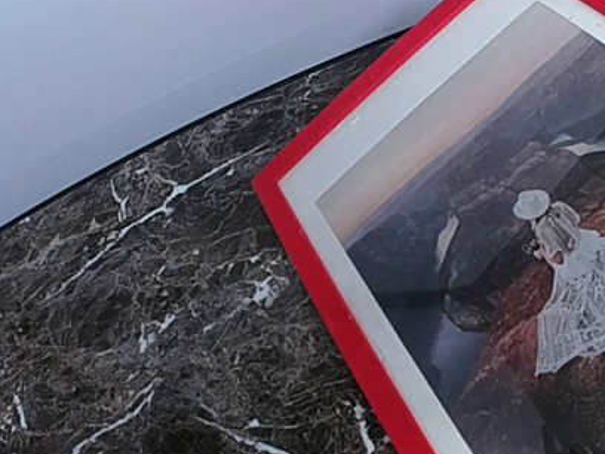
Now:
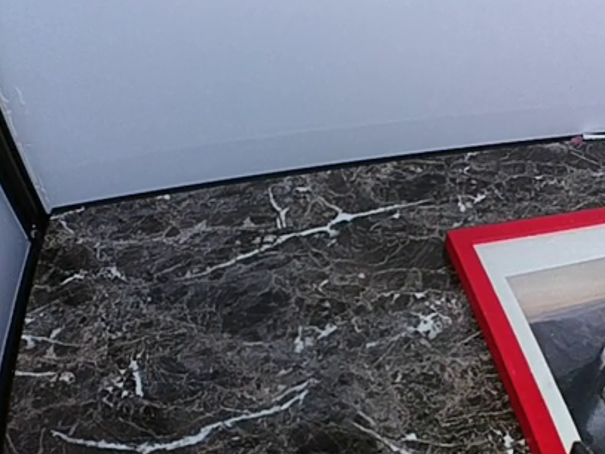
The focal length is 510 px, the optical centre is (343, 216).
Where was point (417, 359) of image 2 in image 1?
[254, 334]
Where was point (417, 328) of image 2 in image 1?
[253, 298]
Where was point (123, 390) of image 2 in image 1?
[12, 426]
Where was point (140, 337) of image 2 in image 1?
[17, 370]
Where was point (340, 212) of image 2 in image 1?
[175, 186]
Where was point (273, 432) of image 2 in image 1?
[129, 440]
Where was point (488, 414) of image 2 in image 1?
[334, 383]
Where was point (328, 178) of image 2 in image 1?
[164, 151]
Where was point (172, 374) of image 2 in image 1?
[45, 400]
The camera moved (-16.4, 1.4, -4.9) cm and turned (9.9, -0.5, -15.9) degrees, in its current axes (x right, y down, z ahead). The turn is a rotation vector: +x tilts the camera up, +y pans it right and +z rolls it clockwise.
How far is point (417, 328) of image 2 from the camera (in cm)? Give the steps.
In image 1: (253, 298)
Lens distortion: small
Without the rotation = (253, 298) rotated by (-9.9, 0.5, 15.9) degrees = (222, 362)
Parallax in x = 222 - 417 = -195 px
Pixels from centre = 222 - 343 = -121 px
Depth = (focal length * move right - pixels from centre * move ahead) / parallax = (510 * (-16.4) - (-121) * (-4.9)) / (-195) = (-8364 - 592.9) / (-195) = -8956.9 / (-195) = 45.9 cm
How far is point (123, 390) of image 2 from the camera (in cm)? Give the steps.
In image 1: (12, 426)
Lens distortion: too large to triangulate
Depth: about 39.7 cm
